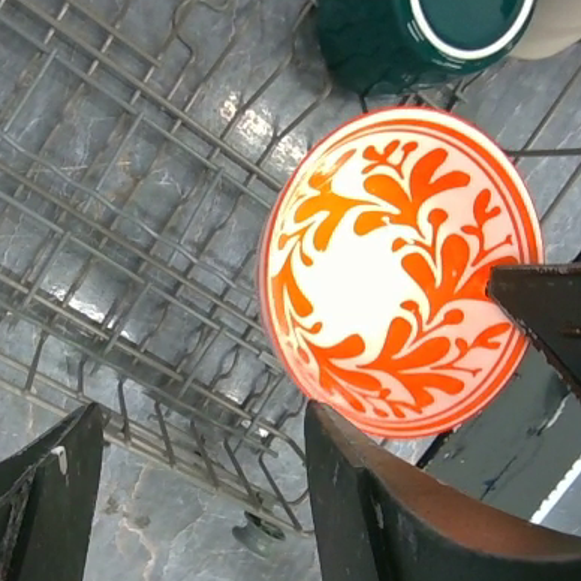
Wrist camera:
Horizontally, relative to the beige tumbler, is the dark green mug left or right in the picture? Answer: left
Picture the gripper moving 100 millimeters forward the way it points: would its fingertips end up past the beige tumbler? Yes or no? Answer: no
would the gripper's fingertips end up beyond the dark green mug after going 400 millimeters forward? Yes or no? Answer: yes
